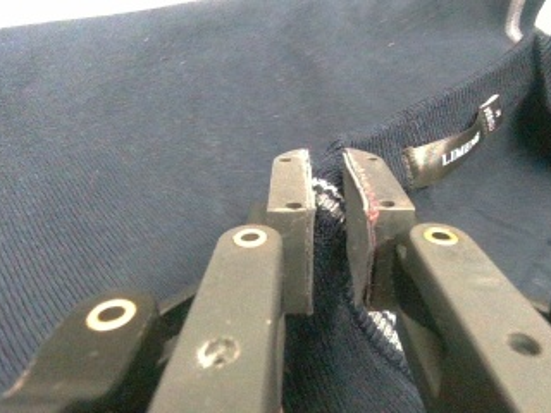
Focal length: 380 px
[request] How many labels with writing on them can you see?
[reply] I can see one main label, with a small tag at its end.
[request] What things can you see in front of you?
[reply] I can see a dark knitted garment with a label at its neckline, and a grey gripper with two jaws.
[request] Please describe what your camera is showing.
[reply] My grey gripper is positioned over the neckline of a dark navy knitted garment, with its jaws on either side of the fabric's edge and a label off to the right.
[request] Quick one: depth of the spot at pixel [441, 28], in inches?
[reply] 10.8 inches, roughly.
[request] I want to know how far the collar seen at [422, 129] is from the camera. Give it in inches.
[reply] Around 6.2 inches.
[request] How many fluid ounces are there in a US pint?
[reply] There are 16 US fluid ounces in a US pint.
